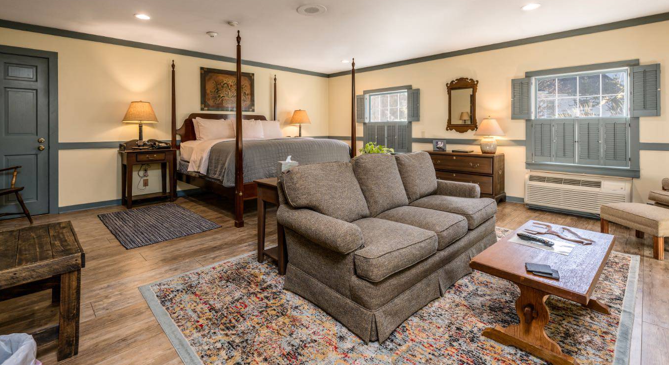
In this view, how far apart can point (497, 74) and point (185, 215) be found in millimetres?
4952

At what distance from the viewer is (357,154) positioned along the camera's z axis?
290 inches

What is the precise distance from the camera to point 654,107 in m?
3.94

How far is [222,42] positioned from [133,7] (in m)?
1.56

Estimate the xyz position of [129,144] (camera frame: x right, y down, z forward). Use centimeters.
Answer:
(-303, -56, 495)

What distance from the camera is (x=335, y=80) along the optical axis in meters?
7.65

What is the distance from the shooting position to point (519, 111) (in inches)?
195

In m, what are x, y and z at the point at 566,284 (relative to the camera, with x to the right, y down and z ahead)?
(1.09, 0.48, 1.60)

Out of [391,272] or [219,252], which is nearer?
[391,272]

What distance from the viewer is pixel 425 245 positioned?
2.03 m

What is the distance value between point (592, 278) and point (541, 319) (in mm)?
315

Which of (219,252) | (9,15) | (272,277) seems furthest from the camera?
(9,15)

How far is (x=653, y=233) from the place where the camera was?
2.92 m

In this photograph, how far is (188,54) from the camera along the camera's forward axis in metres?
5.50

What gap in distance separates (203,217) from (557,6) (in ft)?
15.5

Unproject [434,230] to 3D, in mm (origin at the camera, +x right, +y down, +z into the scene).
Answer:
(661, 315, 2243)

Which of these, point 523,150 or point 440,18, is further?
point 523,150

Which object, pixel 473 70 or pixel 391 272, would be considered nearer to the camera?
pixel 391 272

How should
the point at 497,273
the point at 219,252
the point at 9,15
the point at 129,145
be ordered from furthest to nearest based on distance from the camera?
the point at 129,145 > the point at 9,15 > the point at 219,252 > the point at 497,273

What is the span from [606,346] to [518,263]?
0.58 m

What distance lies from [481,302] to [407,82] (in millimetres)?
4884

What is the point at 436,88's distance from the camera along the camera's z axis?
588 cm

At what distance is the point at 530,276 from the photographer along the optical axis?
5.49 ft
